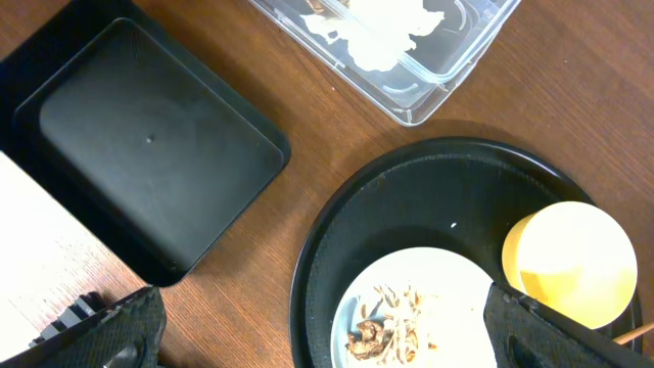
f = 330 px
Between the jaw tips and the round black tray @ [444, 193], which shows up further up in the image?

The round black tray @ [444, 193] is further up in the image.

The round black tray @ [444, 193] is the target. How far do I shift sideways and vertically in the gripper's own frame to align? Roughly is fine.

Aligning the claw with the round black tray @ [444, 193] in the tool frame takes 5 in right and 4 in down.

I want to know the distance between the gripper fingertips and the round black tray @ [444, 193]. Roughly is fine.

Distance from the fingertips to the round black tray @ [444, 193]: 12 in.

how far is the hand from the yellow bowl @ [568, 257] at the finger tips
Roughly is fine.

The yellow bowl @ [568, 257] lies roughly 14 in from the fingertips.

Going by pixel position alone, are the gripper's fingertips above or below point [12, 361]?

The gripper's fingertips appear above point [12, 361] in the 2D image.

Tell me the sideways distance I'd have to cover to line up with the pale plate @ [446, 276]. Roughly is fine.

To be in line with the pale plate @ [446, 276], the fingertips should slide 5 in right.

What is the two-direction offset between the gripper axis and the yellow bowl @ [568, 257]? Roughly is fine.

To line the gripper up with the yellow bowl @ [568, 257] in its own frame, it should move 10 in right and 6 in down.

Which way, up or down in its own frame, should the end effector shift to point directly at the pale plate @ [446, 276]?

For pointing at the pale plate @ [446, 276], the required vertical shift in the gripper frame is down.

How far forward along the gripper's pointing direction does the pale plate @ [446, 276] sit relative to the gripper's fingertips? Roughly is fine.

The remaining forward travel before the fingers are even with the pale plate @ [446, 276] is 8 in.

